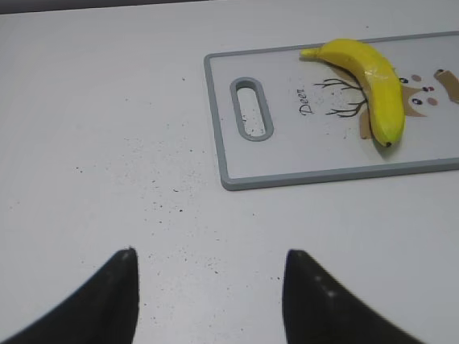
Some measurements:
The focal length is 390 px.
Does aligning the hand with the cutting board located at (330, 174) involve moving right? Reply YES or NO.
YES.
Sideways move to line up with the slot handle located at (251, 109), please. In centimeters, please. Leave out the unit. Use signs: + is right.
5.3
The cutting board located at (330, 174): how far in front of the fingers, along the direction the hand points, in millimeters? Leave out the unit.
282
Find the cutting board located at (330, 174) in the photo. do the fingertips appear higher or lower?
Lower.
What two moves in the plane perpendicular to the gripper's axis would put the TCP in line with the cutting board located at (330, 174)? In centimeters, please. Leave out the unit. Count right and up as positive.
[12.7, -7.1]
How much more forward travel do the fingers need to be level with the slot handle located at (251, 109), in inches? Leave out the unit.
14.7
